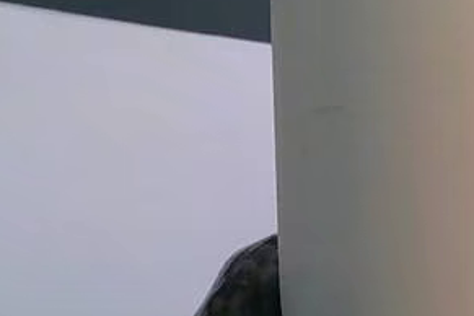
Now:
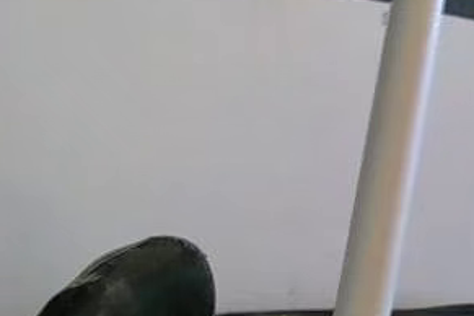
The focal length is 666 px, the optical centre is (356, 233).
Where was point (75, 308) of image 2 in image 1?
on the gripper
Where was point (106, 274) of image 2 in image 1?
on the gripper
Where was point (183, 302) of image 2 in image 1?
on the gripper
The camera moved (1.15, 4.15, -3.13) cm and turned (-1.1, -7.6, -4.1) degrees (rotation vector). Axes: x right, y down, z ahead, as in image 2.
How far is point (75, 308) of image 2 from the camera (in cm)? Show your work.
Same point in image 1: it moves with the camera, so can't triangulate
Estimated depth ≈ 7.0 cm
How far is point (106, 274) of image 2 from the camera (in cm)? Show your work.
Same point in image 1: it moves with the camera, so can't triangulate
Estimated depth ≈ 7.6 cm
